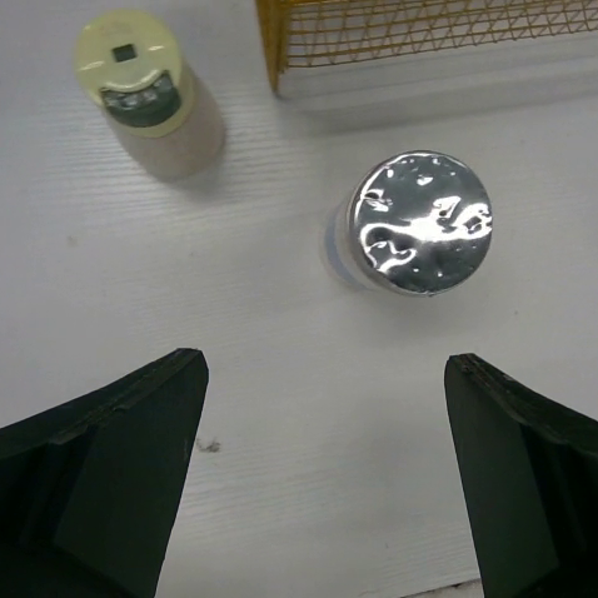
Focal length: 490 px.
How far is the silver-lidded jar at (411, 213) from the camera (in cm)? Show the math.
Physical size ≈ 5.7 cm
Edge pixels: (398, 293), (422, 150)
Apparent size = √((422 - 398)² + (293 - 150)²) = 145 px
Distance = focal length × physical size / apparent size = 490 × 5.7 / 145 = 19.3 cm
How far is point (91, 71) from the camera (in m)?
0.209
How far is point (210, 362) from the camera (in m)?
0.327
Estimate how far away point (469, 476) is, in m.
0.124
